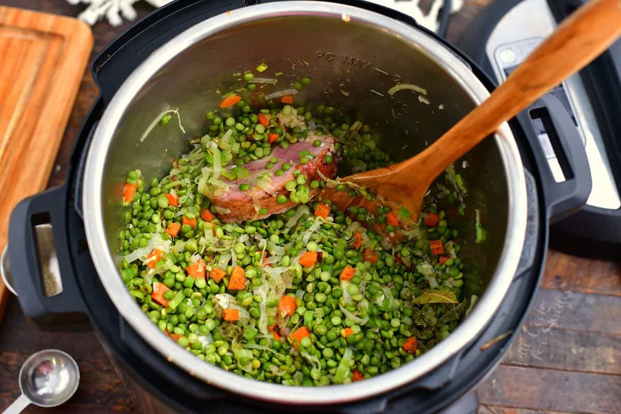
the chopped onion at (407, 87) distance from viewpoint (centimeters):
53
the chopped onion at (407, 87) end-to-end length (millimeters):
25
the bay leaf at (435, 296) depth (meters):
0.52
